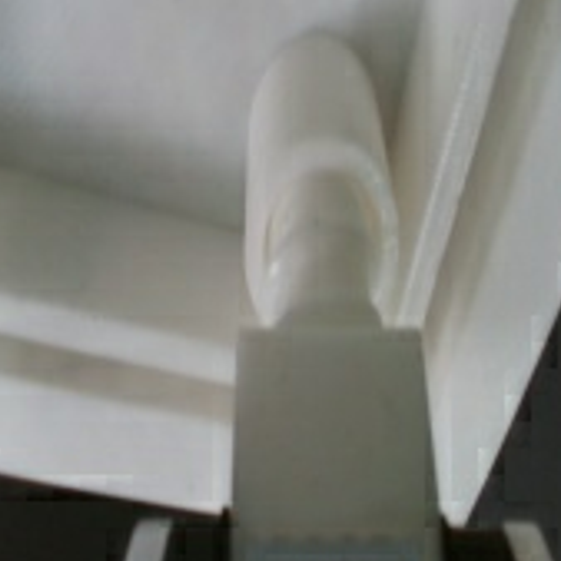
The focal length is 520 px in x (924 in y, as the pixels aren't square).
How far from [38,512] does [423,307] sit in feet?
0.459

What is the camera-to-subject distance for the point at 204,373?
13.7 cm

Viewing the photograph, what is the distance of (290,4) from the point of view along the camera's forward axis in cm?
12.2

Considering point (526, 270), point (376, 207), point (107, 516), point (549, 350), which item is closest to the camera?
point (376, 207)

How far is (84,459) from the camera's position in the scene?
0.141 meters

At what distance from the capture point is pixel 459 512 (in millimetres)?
150

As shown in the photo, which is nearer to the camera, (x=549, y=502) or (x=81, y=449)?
(x=81, y=449)

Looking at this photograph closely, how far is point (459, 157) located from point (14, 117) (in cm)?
10.6

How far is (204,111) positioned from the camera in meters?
0.132

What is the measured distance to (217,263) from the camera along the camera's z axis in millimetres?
140

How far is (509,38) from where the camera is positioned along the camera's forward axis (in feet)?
0.344

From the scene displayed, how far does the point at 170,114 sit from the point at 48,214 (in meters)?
0.034

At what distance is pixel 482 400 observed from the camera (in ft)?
0.437

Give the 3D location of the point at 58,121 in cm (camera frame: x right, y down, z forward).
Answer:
(-5.5, -2.2, 13.2)

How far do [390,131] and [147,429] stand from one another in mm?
77

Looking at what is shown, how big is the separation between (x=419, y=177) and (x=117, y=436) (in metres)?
0.085

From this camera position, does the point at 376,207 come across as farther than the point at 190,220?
No

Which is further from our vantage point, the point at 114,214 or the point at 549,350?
the point at 549,350

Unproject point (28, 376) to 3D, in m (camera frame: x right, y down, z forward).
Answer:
(-0.062, 0.013, 0.132)

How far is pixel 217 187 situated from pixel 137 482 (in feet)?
0.165

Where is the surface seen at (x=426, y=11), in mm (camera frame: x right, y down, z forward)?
(34, -35, 121)

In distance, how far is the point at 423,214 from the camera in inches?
4.82

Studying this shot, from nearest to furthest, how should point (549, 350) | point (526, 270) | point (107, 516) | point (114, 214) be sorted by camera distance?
point (526, 270)
point (114, 214)
point (549, 350)
point (107, 516)
